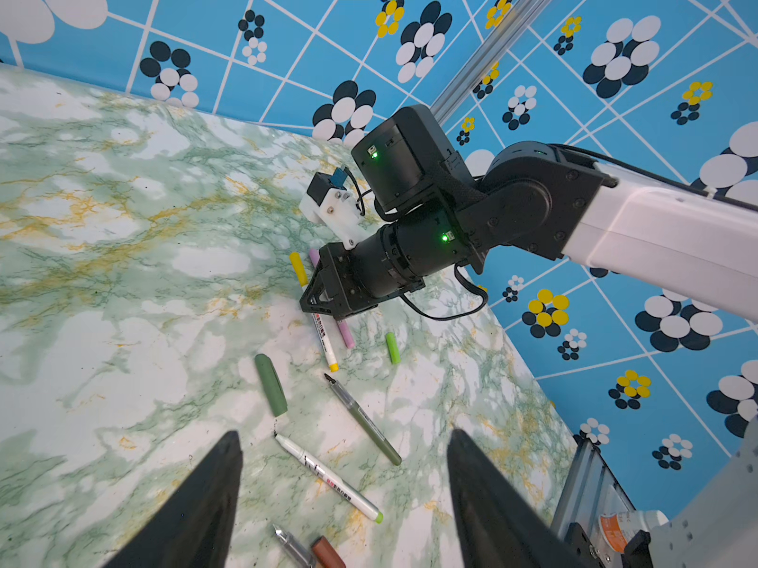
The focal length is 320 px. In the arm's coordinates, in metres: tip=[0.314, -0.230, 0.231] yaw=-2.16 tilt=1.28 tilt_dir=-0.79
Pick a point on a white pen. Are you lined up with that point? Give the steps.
White pen: at (293, 448)
Where the gripper would land if lowered vertically: (169, 529)
Error right in the image ≈ 0.086 m
Error up in the image ≈ 0.058 m
Image right, in the arm's axes = (cos(yaw), sin(yaw)) = (cos(-2.16), sin(-2.16)) = (-0.556, -0.831)
Image up, in the arm's axes = (-sin(yaw), cos(yaw)) = (0.831, -0.556)
Move = error right · image right + error up · image up = 0.086 · (-0.556, -0.831) + 0.058 · (0.831, -0.556) = (0.000, -0.104) m
Goal = tip + move = (0.314, -0.230) + (0.000, -0.104) = (0.314, -0.334) m
Length of the move = √(0.000² + (-0.104)²) = 0.104 m
Lined up (within 0.02 m)? 0.104 ≥ 0.02, so no
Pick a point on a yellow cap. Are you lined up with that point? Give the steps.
Yellow cap: at (293, 257)
Where the gripper would land if lowered vertically: (169, 529)
Error right in the image ≈ 0.057 m
Error up in the image ≈ 0.263 m
Image right, in the arm's axes = (cos(yaw), sin(yaw)) = (cos(-2.16), sin(-2.16)) = (-0.556, -0.831)
Image up, in the arm's axes = (-sin(yaw), cos(yaw)) = (0.831, -0.556)
Move = error right · image right + error up · image up = 0.057 · (-0.556, -0.831) + 0.263 · (0.831, -0.556) = (0.187, -0.194) m
Goal = tip + move = (0.314, -0.230) + (0.187, -0.194) = (0.501, -0.424) m
Length of the move = √(0.187² + (-0.194)²) = 0.269 m
Lined up (within 0.02 m)? 0.269 ≥ 0.02, so no
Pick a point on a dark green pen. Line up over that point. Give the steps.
Dark green pen: at (340, 391)
Where the gripper would land if lowered vertically: (169, 529)
Error right in the image ≈ 0.138 m
Error up in the image ≈ 0.119 m
Image right, in the arm's axes = (cos(yaw), sin(yaw)) = (cos(-2.16), sin(-2.16)) = (-0.556, -0.831)
Image up, in the arm's axes = (-sin(yaw), cos(yaw)) = (0.831, -0.556)
Move = error right · image right + error up · image up = 0.138 · (-0.556, -0.831) + 0.119 · (0.831, -0.556) = (0.022, -0.181) m
Goal = tip + move = (0.314, -0.230) + (0.022, -0.181) = (0.336, -0.411) m
Length of the move = √(0.022² + (-0.181)²) = 0.182 m
Lined up already (within 0.02 m)? 0.182 ≥ 0.02, so no
